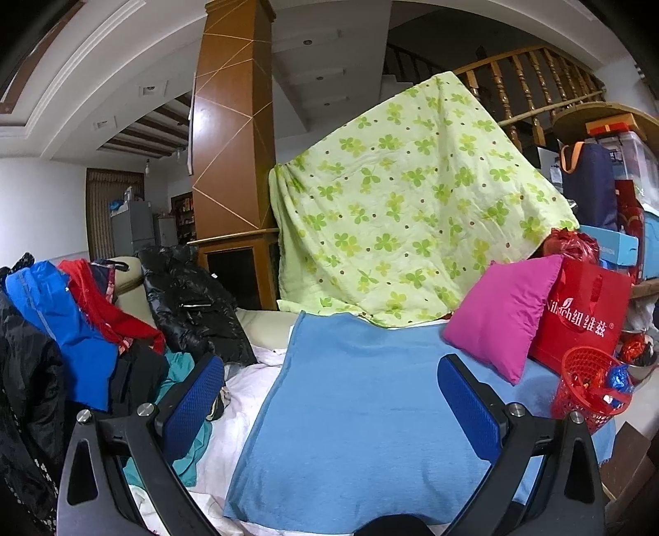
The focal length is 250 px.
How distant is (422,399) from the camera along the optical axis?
0.556m

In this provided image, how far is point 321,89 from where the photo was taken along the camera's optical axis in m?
2.877

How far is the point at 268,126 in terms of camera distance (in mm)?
1211

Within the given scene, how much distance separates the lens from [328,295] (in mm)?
1250

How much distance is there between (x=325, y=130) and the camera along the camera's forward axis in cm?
402.2

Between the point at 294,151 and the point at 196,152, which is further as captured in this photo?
the point at 294,151

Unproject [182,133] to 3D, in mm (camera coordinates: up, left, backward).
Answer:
(2542, 2479, -3193)

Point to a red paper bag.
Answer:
(585,313)

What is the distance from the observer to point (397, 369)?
70.6 centimetres

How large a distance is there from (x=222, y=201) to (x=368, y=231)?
73.3 centimetres

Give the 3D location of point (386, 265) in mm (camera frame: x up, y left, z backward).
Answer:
(89, -282, -1215)

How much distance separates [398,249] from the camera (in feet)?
3.994

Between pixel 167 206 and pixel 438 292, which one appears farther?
pixel 167 206

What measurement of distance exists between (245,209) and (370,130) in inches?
30.63

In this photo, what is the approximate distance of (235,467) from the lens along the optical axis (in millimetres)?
393

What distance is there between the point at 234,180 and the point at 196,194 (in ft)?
0.767

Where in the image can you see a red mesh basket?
[585, 387]

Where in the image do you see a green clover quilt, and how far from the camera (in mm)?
[412, 214], 1193 mm

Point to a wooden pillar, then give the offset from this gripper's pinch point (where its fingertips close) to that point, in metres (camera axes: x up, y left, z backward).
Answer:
(235, 144), offset (0.705, 0.449, -0.898)

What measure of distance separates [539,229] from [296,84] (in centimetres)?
345.5

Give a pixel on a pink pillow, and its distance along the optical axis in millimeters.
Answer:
[503,313], 595 millimeters

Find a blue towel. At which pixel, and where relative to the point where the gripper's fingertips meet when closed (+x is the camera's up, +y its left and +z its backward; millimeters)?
(363, 412), offset (-276, -83, -420)

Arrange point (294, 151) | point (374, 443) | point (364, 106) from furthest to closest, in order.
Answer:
point (294, 151)
point (364, 106)
point (374, 443)
